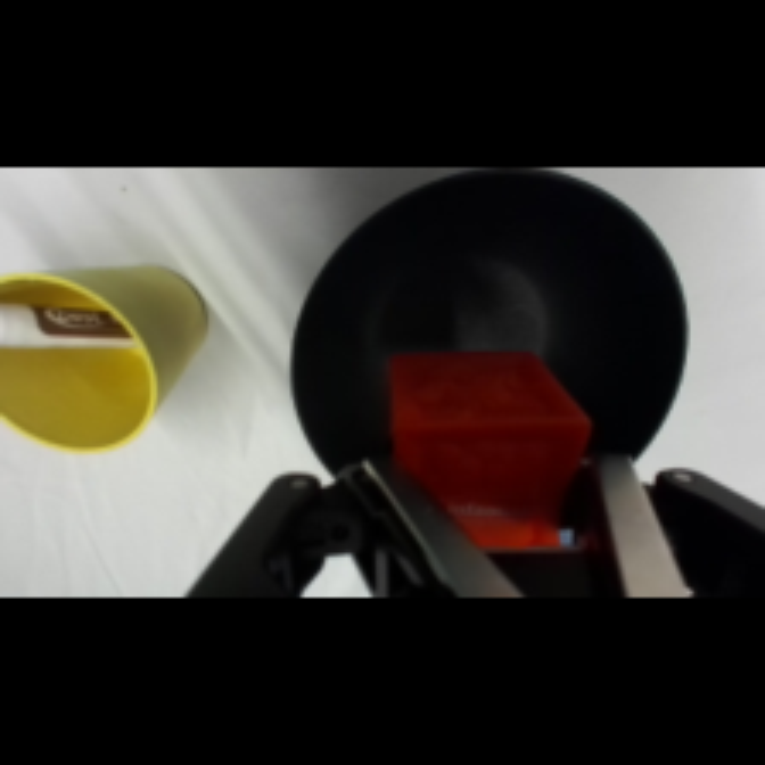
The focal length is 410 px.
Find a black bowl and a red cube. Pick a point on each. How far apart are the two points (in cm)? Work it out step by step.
Black bowl: pixel (343, 326), depth ≈ 21.8 cm
Red cube: pixel (486, 428), depth ≈ 10.9 cm
Difference across the image ≈ 6.5 cm
Depth difference = 21.8 - 10.9 = 10.9 cm
Straight-line distance = √(difference across the image² + depth difference²) = √(6.5² + 10.9²) = 12.7 cm
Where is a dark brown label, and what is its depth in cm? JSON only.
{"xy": [66, 319], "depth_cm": 20.1}
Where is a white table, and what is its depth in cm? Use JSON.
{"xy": [206, 513], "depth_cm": 30.1}
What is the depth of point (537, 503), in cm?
11.9
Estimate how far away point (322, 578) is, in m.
0.33
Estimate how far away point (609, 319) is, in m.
0.21
